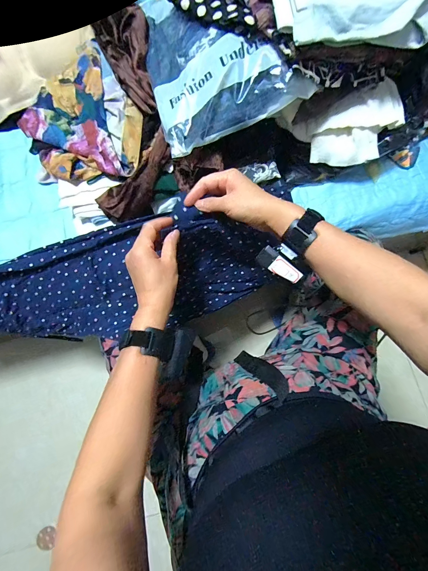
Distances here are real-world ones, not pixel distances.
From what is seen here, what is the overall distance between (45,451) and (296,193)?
113.9cm

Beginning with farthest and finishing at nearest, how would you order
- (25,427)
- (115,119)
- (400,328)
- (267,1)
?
(25,427), (115,119), (267,1), (400,328)

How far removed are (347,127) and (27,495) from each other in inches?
54.36

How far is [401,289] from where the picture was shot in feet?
0.962

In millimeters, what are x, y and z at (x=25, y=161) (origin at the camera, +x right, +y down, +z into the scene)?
(-408, -267, 581)

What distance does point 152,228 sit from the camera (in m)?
0.385

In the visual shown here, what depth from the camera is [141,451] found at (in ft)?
0.945

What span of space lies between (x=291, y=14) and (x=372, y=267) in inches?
12.91

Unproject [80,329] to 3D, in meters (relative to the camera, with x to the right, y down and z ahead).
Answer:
(-0.273, 0.091, 0.550)

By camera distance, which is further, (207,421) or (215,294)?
(215,294)

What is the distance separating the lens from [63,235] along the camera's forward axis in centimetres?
53.4

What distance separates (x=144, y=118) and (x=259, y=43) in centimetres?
21.8

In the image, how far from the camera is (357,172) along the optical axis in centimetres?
55.3

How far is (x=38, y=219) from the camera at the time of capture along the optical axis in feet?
1.807

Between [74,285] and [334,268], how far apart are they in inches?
18.34

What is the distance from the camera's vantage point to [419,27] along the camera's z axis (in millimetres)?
376

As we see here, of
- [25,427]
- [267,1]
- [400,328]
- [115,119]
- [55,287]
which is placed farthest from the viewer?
[25,427]

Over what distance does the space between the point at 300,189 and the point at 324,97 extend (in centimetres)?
16.2

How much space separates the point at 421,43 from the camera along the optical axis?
1.272 feet

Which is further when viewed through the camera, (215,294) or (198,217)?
(215,294)

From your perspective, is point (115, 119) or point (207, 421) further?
point (115, 119)

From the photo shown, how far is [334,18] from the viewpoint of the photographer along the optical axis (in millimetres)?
340

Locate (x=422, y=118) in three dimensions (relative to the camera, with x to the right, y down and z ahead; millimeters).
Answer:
(401, -321, 518)
